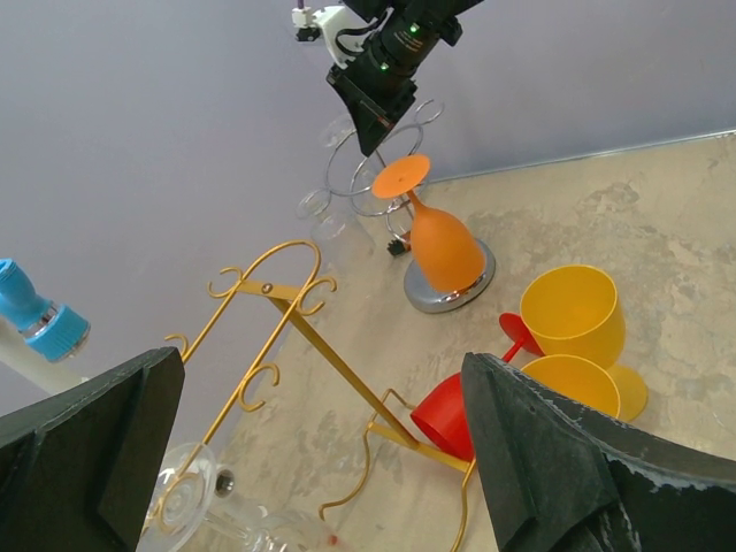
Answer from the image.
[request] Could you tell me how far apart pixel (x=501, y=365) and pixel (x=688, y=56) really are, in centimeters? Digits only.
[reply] 77.1
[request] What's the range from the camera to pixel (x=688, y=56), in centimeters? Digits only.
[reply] 69.5
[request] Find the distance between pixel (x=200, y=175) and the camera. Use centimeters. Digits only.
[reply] 77.5
